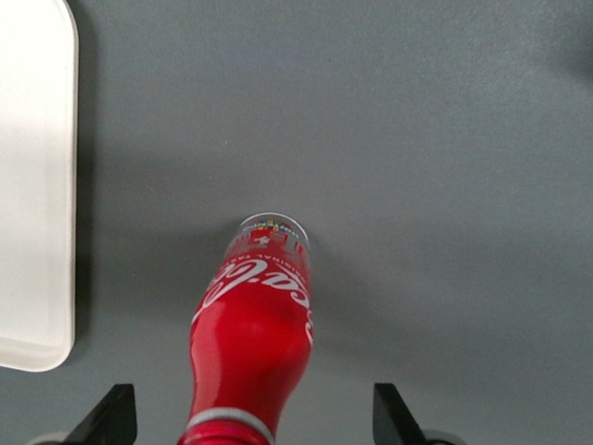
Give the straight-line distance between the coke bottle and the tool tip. 26 millimetres
